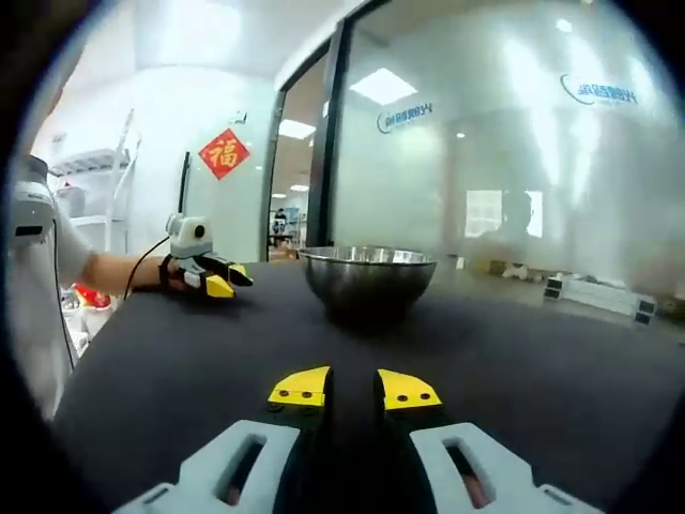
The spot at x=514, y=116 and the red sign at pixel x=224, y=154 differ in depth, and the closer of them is the spot at x=514, y=116.
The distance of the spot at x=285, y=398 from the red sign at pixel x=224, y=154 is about 200.5 cm.
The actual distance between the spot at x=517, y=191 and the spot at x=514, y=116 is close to 20.8 cm.
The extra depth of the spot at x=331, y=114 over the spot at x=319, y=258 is 67.2 cm.
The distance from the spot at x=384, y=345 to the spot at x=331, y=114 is 107.8 cm.
